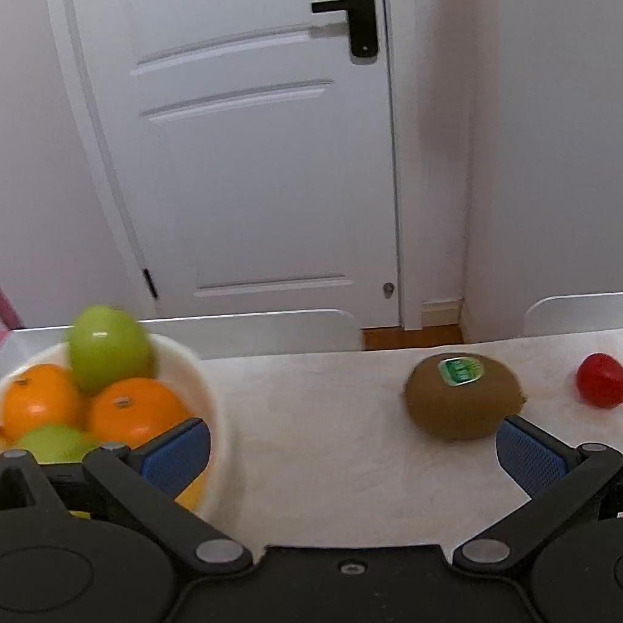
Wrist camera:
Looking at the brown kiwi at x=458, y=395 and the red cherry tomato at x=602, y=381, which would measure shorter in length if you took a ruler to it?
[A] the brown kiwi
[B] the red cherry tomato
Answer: [B]
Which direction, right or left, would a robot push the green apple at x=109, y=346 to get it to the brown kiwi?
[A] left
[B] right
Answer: [B]
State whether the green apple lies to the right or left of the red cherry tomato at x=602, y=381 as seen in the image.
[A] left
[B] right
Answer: [A]
